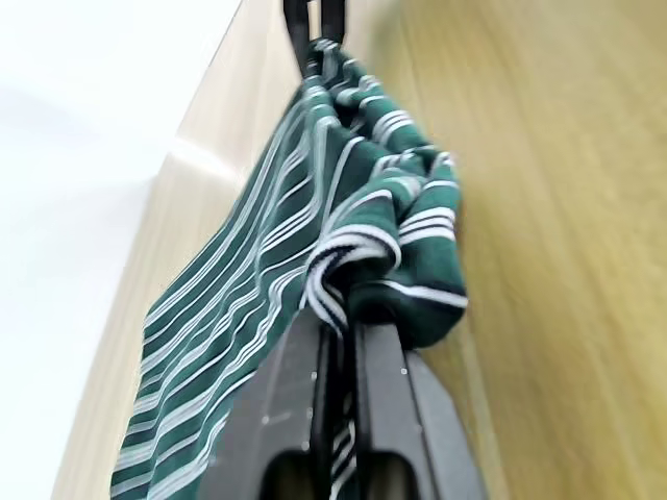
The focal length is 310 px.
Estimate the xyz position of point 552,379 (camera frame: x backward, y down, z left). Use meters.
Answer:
(-0.087, 0.031, -0.059)

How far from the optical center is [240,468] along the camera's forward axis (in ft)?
0.161

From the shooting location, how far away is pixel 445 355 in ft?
0.358

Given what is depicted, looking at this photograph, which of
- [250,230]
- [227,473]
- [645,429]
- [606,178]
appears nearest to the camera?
[227,473]

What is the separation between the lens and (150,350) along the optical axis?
0.965 feet

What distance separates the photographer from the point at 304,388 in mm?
61

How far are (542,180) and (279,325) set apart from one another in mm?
119

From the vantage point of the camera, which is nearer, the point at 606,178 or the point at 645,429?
the point at 645,429

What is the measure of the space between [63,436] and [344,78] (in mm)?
648

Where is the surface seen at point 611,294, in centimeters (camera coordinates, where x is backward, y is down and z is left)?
(-8.4, 0.7, -7.3)

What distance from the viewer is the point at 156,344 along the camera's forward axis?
0.289 m

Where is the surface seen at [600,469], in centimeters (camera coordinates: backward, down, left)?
(-7.6, 5.0, -6.4)

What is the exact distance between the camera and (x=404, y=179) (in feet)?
0.338

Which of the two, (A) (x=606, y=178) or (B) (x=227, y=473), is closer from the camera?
(B) (x=227, y=473)

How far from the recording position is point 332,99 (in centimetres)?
15.6

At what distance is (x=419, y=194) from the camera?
10.0cm

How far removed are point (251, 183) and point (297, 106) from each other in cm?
7.3

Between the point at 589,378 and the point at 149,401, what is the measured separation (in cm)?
31.3

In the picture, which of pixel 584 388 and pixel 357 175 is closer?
pixel 584 388

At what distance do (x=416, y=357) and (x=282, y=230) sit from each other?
0.121 m

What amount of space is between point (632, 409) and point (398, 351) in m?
0.062

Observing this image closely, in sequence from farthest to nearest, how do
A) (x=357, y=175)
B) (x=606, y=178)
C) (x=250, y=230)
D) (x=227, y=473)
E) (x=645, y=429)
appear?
(x=250, y=230)
(x=357, y=175)
(x=606, y=178)
(x=645, y=429)
(x=227, y=473)

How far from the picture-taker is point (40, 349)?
0.511 metres
